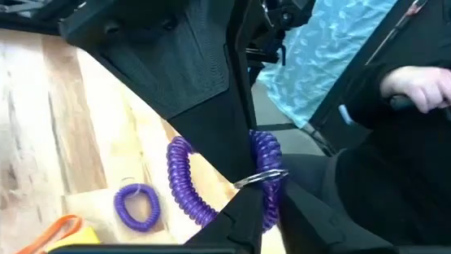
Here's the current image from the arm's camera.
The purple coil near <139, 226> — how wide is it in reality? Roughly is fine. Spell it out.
five centimetres

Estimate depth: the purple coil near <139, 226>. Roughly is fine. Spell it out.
twenty-seven centimetres

